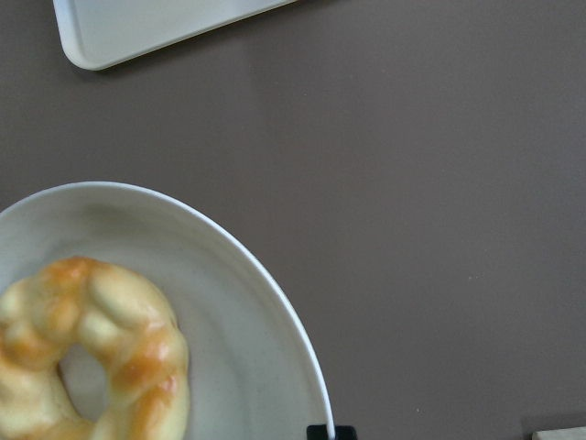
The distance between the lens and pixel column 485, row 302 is 33.5 centimeters.
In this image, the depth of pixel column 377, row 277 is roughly 35.2 centimeters.
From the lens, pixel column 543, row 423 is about 32.5 centimeters away.
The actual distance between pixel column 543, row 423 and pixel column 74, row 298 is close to 34.3 centimeters.
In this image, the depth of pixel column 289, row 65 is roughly 37.0 centimeters.
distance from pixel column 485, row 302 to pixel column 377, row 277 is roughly 8.6 centimeters
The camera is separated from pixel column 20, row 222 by 19.5 centimeters.
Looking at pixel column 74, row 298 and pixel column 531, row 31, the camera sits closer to pixel column 74, row 298.
